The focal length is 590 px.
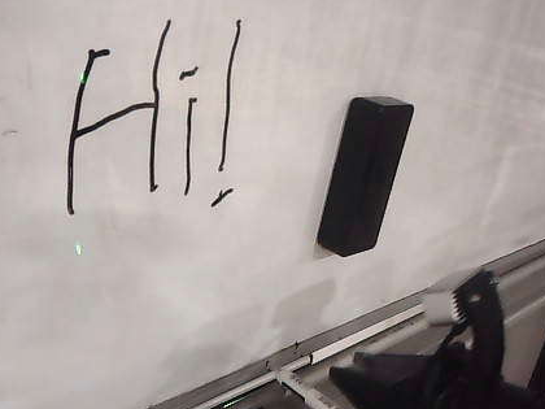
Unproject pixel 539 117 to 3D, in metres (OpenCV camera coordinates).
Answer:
(0.316, -0.102, 0.722)

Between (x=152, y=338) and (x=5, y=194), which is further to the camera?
(x=152, y=338)

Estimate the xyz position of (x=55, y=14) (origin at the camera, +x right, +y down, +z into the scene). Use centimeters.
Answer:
(-9.7, -8.4, 26.4)

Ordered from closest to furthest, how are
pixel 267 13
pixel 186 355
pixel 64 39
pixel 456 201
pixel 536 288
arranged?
pixel 64 39
pixel 267 13
pixel 186 355
pixel 456 201
pixel 536 288

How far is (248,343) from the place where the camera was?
1.550ft

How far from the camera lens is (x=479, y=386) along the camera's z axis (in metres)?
0.394

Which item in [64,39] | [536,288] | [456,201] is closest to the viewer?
[64,39]

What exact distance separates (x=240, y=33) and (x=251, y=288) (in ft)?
0.627

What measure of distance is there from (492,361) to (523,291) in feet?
1.496

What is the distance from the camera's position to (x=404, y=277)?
0.634 metres

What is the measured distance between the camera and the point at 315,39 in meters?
0.392

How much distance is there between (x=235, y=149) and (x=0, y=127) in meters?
0.149

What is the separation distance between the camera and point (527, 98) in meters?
0.674

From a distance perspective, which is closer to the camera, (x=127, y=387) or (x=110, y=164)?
(x=110, y=164)

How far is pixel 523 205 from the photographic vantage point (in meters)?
0.806

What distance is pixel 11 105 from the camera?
0.264m

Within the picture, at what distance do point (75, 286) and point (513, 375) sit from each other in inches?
46.27

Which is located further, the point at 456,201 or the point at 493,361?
the point at 456,201

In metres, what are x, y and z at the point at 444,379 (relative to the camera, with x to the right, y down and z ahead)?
(0.121, 0.123, 0.414)

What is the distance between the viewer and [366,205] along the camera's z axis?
0.468m

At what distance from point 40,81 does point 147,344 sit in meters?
0.192

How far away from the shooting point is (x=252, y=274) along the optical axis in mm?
440

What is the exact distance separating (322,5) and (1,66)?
0.208 m
